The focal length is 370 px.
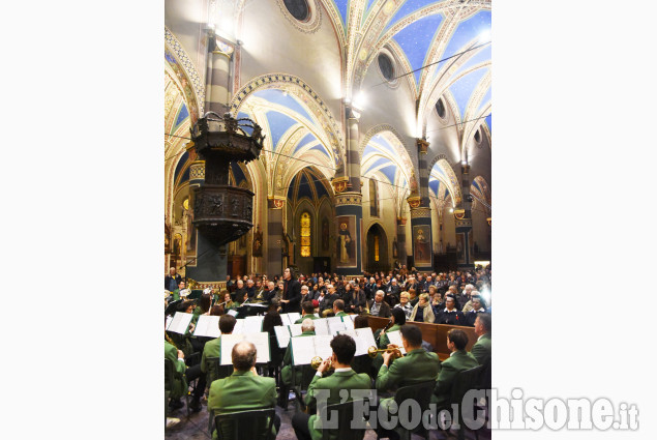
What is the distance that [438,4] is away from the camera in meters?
13.7

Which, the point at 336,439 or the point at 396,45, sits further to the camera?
the point at 396,45

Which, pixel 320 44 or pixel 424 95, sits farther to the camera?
pixel 424 95

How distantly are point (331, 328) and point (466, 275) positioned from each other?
13.9 meters

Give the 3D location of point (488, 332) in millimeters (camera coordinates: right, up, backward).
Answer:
(1606, -1129, -3734)

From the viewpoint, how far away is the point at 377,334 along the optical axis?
534cm

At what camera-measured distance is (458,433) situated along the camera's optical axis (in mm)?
3496

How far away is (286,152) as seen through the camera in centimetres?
1783

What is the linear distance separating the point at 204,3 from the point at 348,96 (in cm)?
564

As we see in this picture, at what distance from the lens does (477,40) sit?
615 inches

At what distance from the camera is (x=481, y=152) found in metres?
23.0

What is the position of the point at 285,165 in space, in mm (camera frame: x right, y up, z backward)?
(-2138, 2698, -18344)

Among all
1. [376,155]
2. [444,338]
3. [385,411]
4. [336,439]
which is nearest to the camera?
[336,439]

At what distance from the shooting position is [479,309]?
6.05 metres

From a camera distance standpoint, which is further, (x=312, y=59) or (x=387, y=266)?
(x=387, y=266)

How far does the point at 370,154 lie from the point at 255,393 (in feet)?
61.5

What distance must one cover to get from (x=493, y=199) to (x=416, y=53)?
51.3 feet

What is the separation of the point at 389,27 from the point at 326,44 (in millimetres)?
2724

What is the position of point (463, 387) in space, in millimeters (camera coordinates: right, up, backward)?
(1122, -1399, -3111)

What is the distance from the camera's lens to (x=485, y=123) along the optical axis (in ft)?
75.6

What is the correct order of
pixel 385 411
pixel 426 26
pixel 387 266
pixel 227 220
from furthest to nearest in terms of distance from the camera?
pixel 387 266
pixel 426 26
pixel 227 220
pixel 385 411

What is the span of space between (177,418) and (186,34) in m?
7.97

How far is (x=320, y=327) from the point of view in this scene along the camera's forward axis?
4.50 meters
